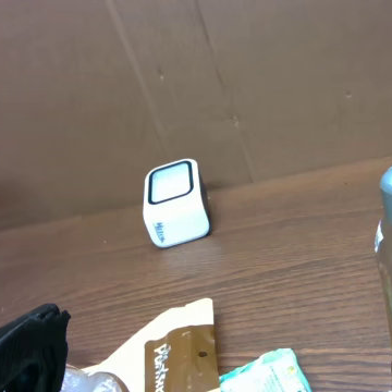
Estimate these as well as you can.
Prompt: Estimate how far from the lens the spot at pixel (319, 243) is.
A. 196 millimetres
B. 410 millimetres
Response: B

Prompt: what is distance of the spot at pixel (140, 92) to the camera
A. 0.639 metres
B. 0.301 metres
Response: A

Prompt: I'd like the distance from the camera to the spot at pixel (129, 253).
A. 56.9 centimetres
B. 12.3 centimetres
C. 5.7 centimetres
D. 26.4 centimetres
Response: A

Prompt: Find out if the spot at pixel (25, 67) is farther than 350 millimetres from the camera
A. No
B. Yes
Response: B

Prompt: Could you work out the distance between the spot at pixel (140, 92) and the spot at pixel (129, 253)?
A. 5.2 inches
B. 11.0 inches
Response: B

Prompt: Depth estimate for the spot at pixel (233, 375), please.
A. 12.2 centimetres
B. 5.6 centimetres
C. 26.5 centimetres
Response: C

